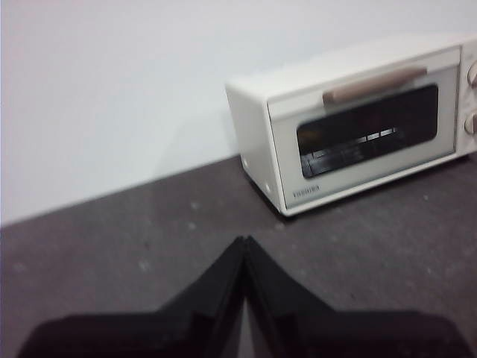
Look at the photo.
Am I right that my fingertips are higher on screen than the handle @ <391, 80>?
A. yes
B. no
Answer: B. no
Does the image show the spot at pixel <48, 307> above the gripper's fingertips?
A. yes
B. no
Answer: B. no
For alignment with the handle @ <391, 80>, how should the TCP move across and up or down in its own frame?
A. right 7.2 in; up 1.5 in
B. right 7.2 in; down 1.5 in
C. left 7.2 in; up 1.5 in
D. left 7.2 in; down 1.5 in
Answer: A. right 7.2 in; up 1.5 in
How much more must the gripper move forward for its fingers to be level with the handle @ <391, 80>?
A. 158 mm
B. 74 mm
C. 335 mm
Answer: C. 335 mm
